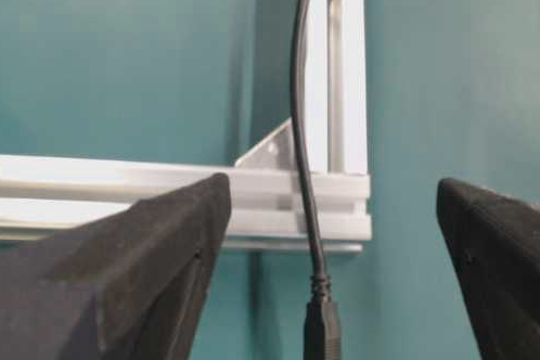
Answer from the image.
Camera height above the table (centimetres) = 31
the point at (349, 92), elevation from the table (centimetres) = 3
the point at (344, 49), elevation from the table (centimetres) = 3
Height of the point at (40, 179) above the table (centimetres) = 2
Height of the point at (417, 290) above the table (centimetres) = 0
